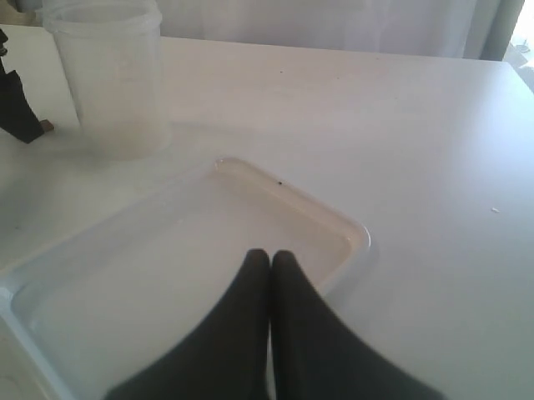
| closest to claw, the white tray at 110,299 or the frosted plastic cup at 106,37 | the white tray |
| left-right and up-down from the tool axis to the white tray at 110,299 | 10.2 cm left and 9.2 cm down |
